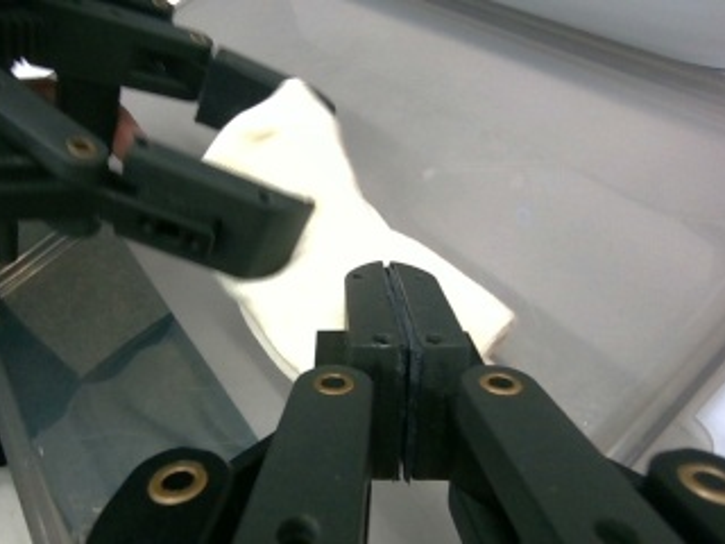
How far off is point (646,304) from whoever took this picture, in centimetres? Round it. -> It's about 13 centimetres away.
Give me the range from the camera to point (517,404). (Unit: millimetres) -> I'd say 63 millimetres.
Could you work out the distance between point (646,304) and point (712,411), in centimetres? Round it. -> Looks like 3 centimetres.
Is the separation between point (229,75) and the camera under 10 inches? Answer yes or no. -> yes
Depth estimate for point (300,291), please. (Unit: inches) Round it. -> 4 inches from the camera.
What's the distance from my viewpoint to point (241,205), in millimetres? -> Maybe 89 millimetres.
